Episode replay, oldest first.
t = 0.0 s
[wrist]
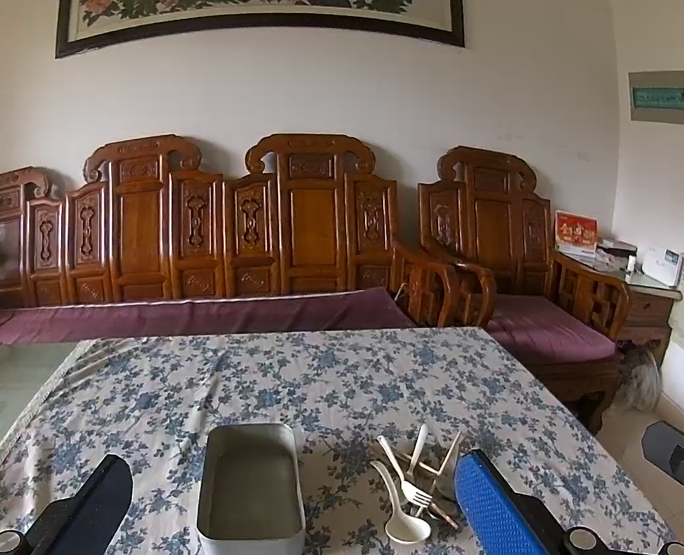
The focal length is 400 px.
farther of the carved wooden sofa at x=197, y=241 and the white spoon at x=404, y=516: the carved wooden sofa
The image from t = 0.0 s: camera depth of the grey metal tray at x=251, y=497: 0.5 m
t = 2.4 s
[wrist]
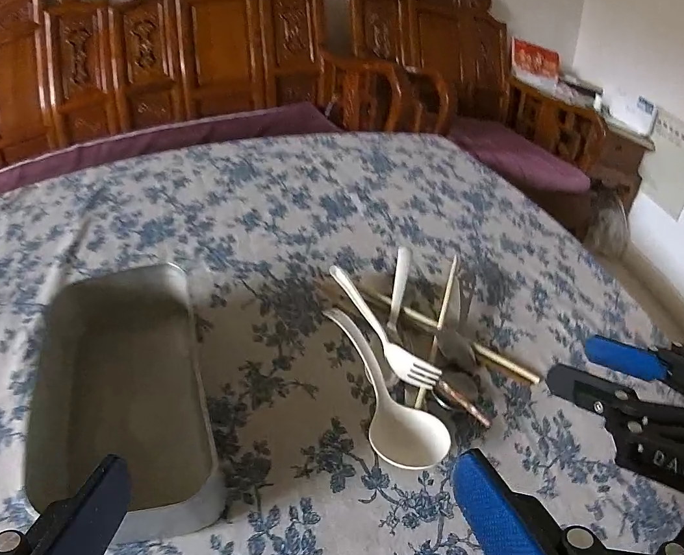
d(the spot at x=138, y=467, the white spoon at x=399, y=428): 0.2 m
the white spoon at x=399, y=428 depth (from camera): 0.3 m
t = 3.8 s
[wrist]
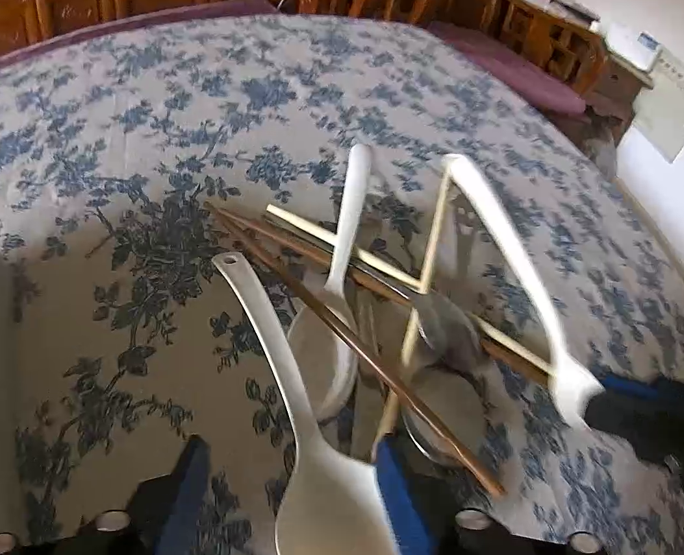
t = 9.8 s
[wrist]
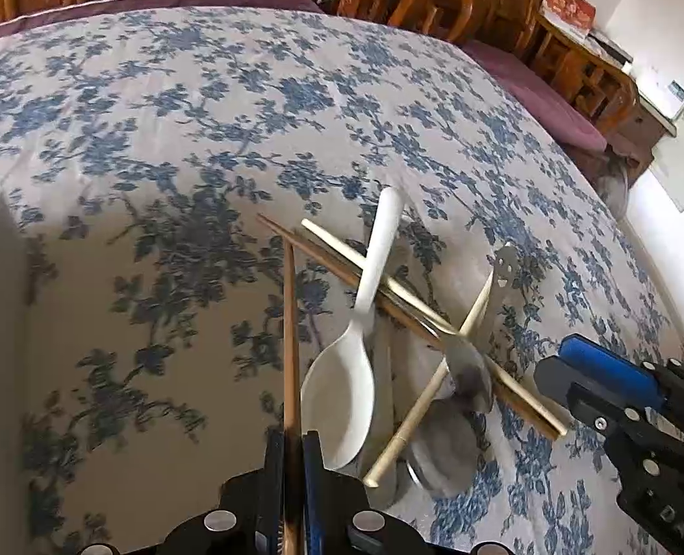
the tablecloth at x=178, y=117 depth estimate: 0.3 m
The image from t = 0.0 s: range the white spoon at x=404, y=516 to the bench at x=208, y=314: 1.1 m
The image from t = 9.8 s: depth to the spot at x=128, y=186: 0.2 m
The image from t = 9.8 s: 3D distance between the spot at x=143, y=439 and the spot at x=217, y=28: 0.5 m
